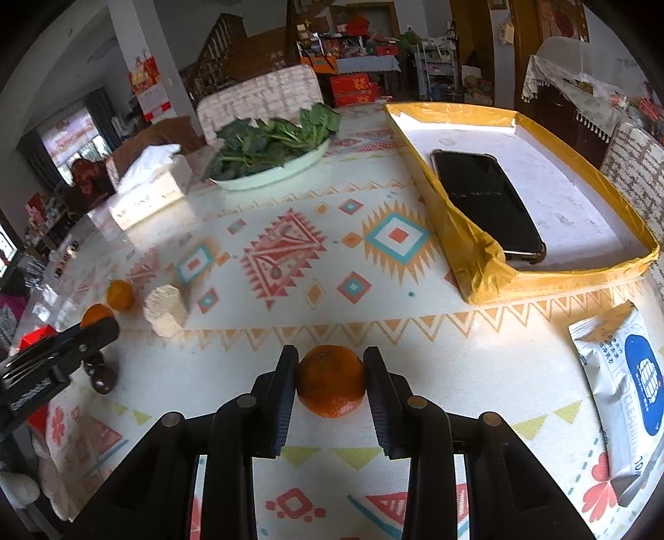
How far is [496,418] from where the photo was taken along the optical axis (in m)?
0.062

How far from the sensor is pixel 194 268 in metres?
0.218

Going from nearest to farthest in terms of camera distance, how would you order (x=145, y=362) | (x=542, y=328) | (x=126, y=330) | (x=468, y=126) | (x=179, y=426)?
(x=179, y=426)
(x=542, y=328)
(x=145, y=362)
(x=126, y=330)
(x=468, y=126)

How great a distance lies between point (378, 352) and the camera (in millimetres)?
112

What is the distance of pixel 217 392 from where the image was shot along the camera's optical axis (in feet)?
0.456

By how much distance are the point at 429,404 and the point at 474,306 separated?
3.46 inches

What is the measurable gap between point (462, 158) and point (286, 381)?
0.265m

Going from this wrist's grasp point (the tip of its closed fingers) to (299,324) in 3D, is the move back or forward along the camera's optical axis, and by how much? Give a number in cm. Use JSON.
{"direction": "forward", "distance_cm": 2.9}

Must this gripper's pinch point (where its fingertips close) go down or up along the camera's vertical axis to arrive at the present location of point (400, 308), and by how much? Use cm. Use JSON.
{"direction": "up", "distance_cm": 2.3}

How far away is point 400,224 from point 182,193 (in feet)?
1.069

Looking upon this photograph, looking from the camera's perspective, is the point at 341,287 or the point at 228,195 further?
the point at 228,195

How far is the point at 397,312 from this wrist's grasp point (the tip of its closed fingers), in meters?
0.050

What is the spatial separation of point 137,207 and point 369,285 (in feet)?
1.268

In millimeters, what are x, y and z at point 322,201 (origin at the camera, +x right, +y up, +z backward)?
(-5, 82, -234)

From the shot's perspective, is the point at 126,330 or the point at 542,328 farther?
the point at 126,330

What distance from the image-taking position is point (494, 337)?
0.123m

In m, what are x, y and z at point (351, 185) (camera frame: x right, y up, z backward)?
(0.024, 0.103, -0.244)

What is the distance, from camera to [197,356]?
0.517ft

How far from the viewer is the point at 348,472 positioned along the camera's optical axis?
0.326ft

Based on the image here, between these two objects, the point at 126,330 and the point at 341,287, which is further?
the point at 126,330

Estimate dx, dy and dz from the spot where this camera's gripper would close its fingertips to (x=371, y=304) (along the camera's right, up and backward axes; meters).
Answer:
(0.026, 0.026, -0.026)

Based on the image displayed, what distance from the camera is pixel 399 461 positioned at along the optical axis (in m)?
0.098

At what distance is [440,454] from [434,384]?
0.230ft

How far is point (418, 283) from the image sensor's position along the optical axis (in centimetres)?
15.7

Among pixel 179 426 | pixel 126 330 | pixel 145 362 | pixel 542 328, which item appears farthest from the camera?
pixel 126 330

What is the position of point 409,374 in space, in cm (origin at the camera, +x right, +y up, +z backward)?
(4.3, -4.6, -12.4)

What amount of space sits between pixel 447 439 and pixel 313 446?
0.077m
